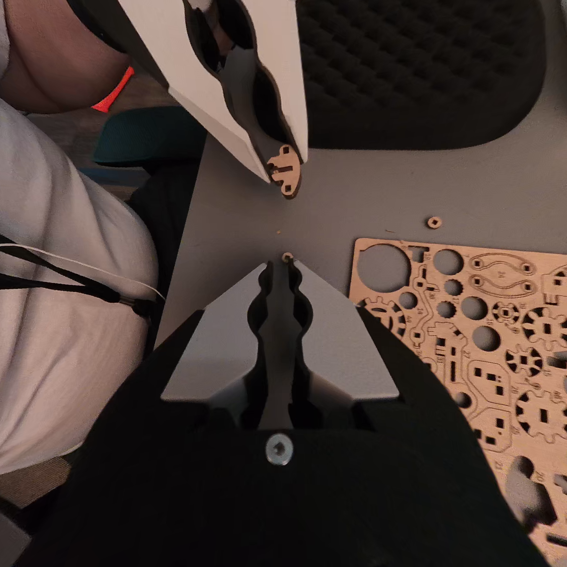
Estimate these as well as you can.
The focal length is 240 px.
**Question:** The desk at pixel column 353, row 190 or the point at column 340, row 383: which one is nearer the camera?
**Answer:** The point at column 340, row 383.

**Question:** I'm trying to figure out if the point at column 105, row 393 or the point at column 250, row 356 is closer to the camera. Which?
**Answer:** The point at column 250, row 356.

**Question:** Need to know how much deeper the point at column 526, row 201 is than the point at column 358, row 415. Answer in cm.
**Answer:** 7.9 cm.

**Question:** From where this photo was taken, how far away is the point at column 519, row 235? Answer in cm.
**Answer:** 13.7 cm.

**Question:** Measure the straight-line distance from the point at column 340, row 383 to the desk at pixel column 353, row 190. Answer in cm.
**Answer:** 13.5 cm.

